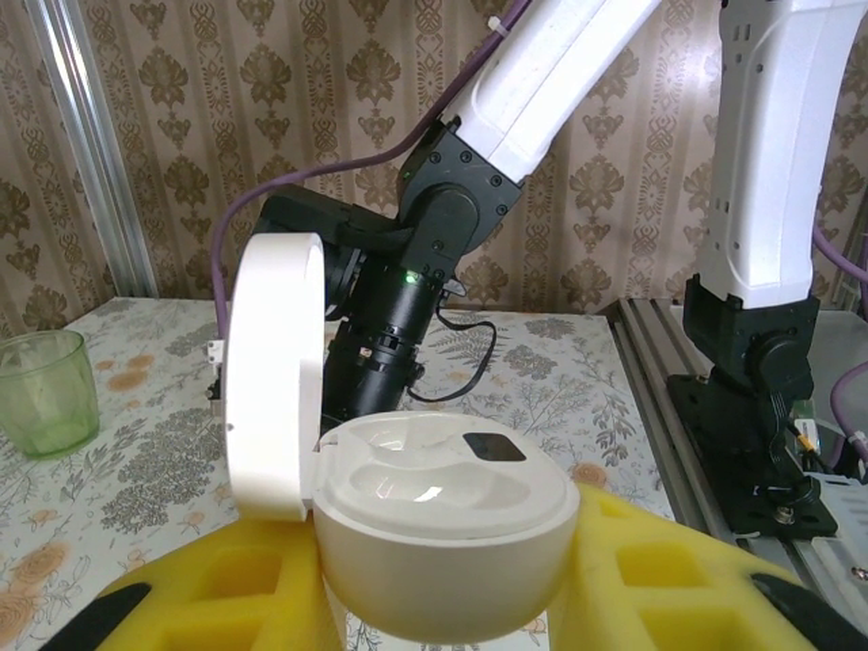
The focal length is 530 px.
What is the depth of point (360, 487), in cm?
7.0
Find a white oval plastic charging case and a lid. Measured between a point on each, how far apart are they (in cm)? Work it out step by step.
White oval plastic charging case: at (444, 514), depth ≈ 6.5 cm
Lid: at (273, 365), depth ≈ 6.0 cm
Offset in the image plane ≈ 2.7 cm
Depth offset = 6.5 - 6.0 = 0.5 cm
Straight-line distance = √(offset in the image plane² + depth offset²) = √(2.7² + 0.5²) = 2.7 cm
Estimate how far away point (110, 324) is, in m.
0.692
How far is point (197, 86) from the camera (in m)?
0.685
